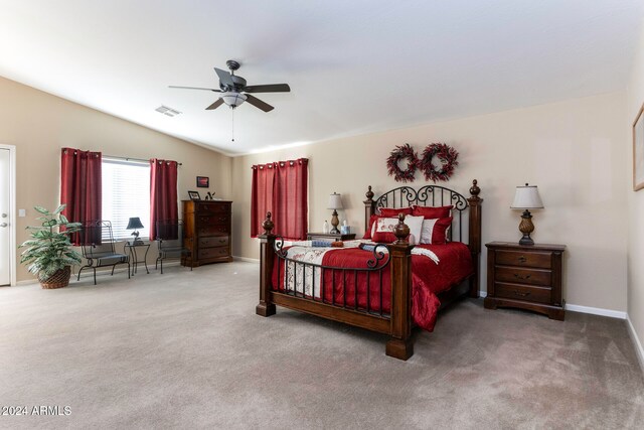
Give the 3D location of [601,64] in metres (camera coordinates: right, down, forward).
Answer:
(2.50, -1.34, 2.95)

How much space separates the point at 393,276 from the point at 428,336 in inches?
31.8

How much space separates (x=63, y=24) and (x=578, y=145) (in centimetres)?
541

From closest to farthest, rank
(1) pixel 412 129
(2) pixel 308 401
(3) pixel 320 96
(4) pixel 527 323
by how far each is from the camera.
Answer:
(2) pixel 308 401 → (4) pixel 527 323 → (3) pixel 320 96 → (1) pixel 412 129

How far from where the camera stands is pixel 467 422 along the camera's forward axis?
1.70m

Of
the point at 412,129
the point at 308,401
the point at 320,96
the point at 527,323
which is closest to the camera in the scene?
the point at 308,401

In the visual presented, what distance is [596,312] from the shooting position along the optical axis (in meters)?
3.48

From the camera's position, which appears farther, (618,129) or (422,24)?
(618,129)

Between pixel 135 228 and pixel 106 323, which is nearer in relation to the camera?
pixel 106 323

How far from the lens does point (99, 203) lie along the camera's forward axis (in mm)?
5562

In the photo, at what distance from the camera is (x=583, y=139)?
355cm

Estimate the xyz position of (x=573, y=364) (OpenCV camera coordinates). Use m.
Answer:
(1.78, 1.05, 2.34)

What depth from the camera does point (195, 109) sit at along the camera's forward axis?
4934 millimetres

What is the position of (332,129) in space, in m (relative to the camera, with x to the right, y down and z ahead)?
(0.17, -1.37, 5.29)

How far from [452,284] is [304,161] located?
11.9ft

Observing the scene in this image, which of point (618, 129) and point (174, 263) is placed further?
point (174, 263)

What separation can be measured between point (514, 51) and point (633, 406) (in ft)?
8.78

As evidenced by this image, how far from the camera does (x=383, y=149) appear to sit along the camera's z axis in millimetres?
5137

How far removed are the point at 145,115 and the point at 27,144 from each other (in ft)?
5.54

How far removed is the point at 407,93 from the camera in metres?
3.81

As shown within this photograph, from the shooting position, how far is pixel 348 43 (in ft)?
9.62

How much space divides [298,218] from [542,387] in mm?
4620

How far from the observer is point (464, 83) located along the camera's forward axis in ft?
11.4
